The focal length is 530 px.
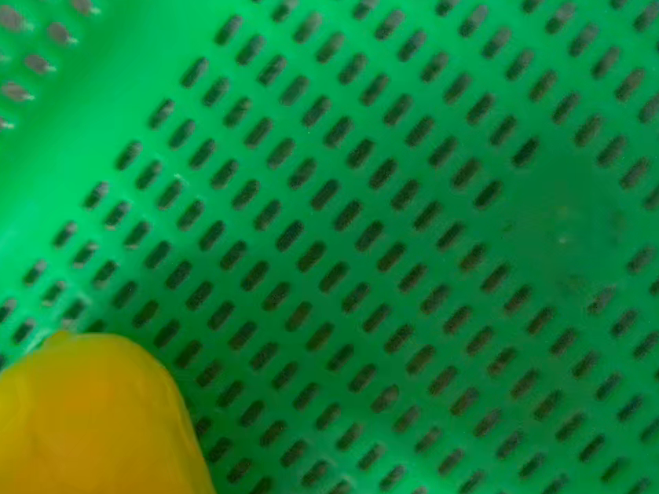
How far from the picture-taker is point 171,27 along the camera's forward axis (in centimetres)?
11.3

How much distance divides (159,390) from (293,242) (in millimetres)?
44

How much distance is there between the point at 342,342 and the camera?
0.128 metres

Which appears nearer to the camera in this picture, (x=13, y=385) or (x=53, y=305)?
(x=13, y=385)

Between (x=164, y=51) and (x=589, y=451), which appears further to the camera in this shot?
(x=589, y=451)

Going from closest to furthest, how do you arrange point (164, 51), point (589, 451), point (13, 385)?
point (13, 385)
point (164, 51)
point (589, 451)

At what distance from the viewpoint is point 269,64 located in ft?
0.394

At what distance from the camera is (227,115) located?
11.9 centimetres

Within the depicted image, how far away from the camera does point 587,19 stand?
0.426ft

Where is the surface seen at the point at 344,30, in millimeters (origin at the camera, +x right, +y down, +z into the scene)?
(2, -45, 121)

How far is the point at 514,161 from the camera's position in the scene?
13.0 centimetres

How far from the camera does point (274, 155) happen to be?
0.399ft

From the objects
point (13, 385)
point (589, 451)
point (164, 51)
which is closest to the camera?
point (13, 385)

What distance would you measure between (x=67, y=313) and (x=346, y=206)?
7.0cm

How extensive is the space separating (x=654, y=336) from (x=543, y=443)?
33 millimetres

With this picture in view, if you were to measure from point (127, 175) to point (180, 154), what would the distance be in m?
0.013

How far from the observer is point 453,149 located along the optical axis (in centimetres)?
12.8

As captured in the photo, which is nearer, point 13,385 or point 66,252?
point 13,385

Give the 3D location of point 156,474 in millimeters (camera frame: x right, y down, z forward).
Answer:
(-31, 37, 89)

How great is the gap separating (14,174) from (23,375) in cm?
4.5

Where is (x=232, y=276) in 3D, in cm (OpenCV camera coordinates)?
(-2.3, 0.6, 12.2)

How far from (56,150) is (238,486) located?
0.086 m

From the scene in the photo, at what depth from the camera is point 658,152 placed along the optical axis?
0.444 feet
